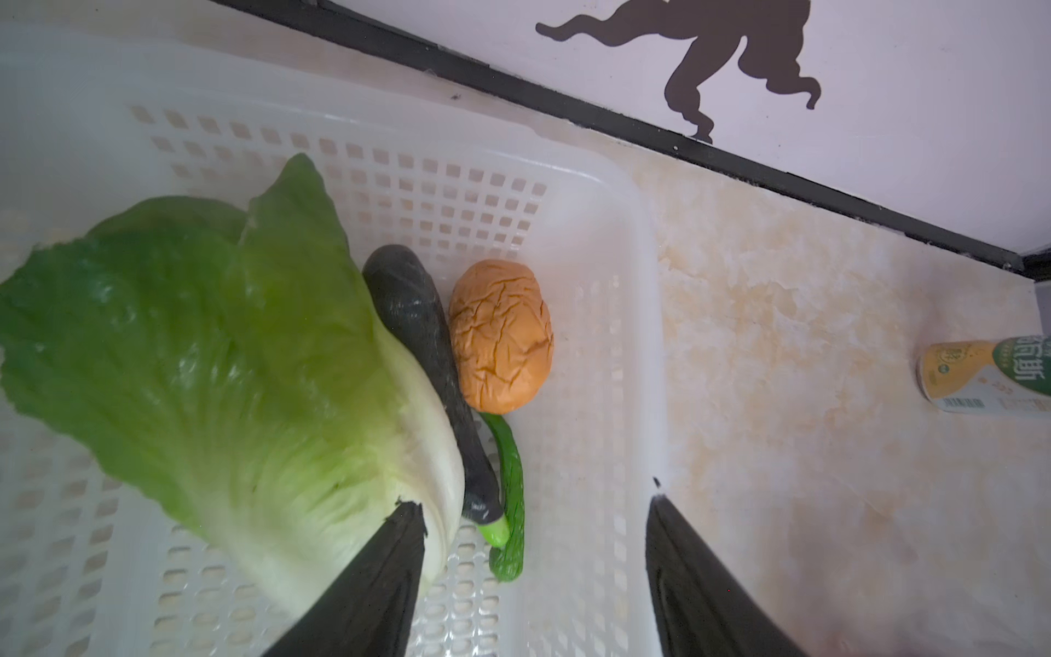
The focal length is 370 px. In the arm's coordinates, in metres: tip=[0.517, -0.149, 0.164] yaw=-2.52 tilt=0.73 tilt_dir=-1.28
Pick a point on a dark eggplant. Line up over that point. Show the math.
Dark eggplant: at (403, 290)
Spot straight below the gripper: (469, 458)
Gap right in the image ≈ -0.039 m
Gap up in the image ≈ 0.082 m
Image right, in the arm's axes = (cos(yaw), sin(yaw)) = (cos(-2.52), sin(-2.52)) = (-0.813, -0.582)
Image up, in the arm's axes = (-sin(yaw), cos(yaw)) = (0.582, -0.813)
Move = gap right * image right + gap up * image up = -0.039 * (-0.813, -0.582) + 0.082 * (0.582, -0.813) = (0.079, -0.044) m
New position = tip + move = (0.517, -0.149) + (0.079, -0.044) = (0.596, -0.193) m
Distance to move = sqrt(0.079^2 + (-0.044)^2) = 0.090 m
Lined up before the move (within 0.02 m)? 0.090 >= 0.02, so no
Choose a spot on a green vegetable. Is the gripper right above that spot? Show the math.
Green vegetable: at (195, 338)
Spot straight below the gripper: (469, 458)
Gap right in the image ≈ -0.091 m
Gap up in the image ≈ 0.045 m
Image right, in the arm's axes = (cos(yaw), sin(yaw)) = (cos(-2.52), sin(-2.52)) = (-0.813, -0.582)
Image up, in the arm's axes = (-sin(yaw), cos(yaw)) = (0.582, -0.813)
Move = gap right * image right + gap up * image up = -0.091 * (-0.813, -0.582) + 0.045 * (0.582, -0.813) = (0.100, 0.016) m
New position = tip + move = (0.517, -0.149) + (0.100, 0.016) = (0.617, -0.133) m
Distance to move = sqrt(0.100^2 + 0.016^2) = 0.101 m
Lined up (within 0.02 m)? 0.101 >= 0.02, so no
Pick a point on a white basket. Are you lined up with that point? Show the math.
White basket: at (126, 124)
Spot straight below the gripper: (469, 458)
Gap right in the image ≈ -0.135 m
Gap up in the image ≈ 0.120 m
Image right, in the arm's axes = (cos(yaw), sin(yaw)) = (cos(-2.52), sin(-2.52)) = (-0.813, -0.582)
Image up, in the arm's axes = (-sin(yaw), cos(yaw)) = (0.582, -0.813)
Move = gap right * image right + gap up * image up = -0.135 * (-0.813, -0.582) + 0.120 * (0.582, -0.813) = (0.180, -0.019) m
New position = tip + move = (0.517, -0.149) + (0.180, -0.019) = (0.697, -0.168) m
Distance to move = sqrt(0.180^2 + (-0.019)^2) = 0.181 m
Lined up (within 0.02 m)? 0.181 >= 0.02, so no
